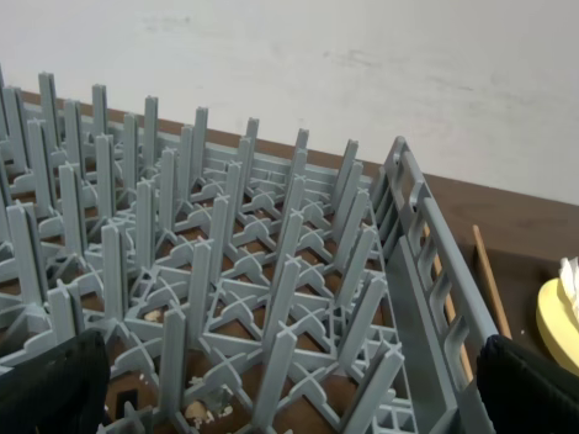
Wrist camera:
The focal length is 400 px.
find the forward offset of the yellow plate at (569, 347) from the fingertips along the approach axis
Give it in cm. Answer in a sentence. The approach-axis offset between the TCP and the yellow plate at (569, 347) is 19.4 cm.
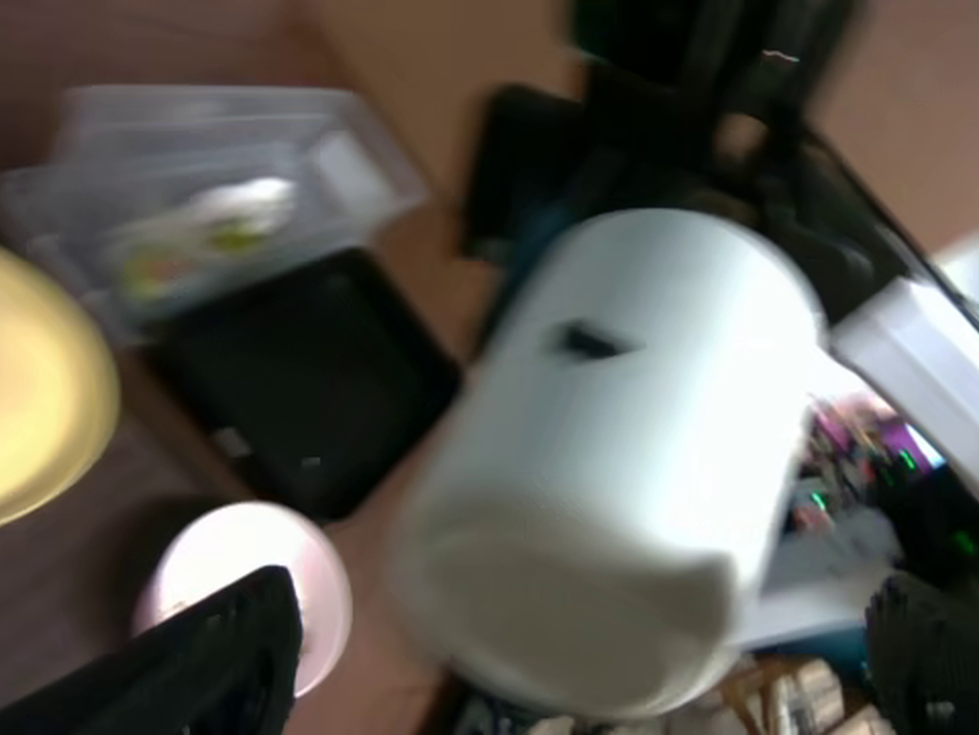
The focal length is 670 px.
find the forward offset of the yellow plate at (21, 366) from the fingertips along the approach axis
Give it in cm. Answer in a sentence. The approach-axis offset between the TCP and the yellow plate at (21, 366) is 27.4 cm.
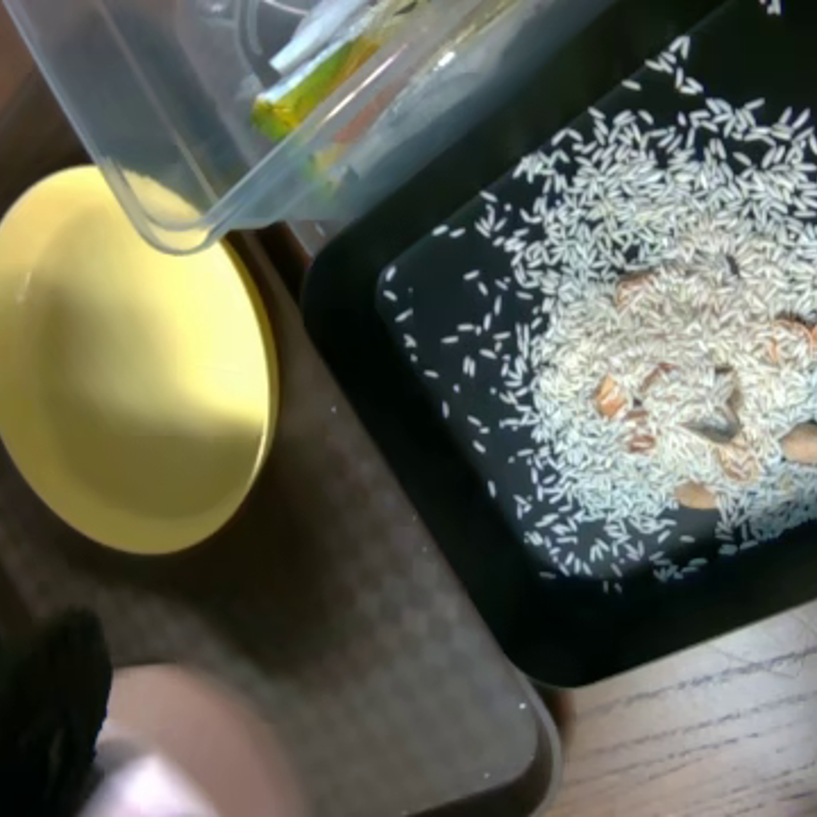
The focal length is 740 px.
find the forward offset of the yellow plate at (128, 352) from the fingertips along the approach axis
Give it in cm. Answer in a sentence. The approach-axis offset between the TCP and the yellow plate at (128, 352) is 26.9 cm.
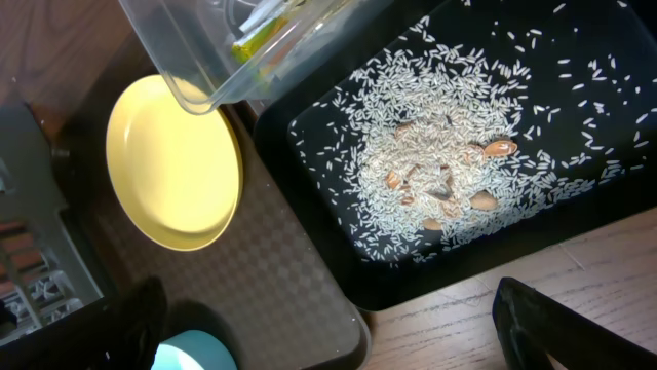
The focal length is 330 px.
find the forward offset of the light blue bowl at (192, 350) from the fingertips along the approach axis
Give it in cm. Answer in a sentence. The approach-axis offset between the TCP and the light blue bowl at (192, 350) is 18.0 cm.
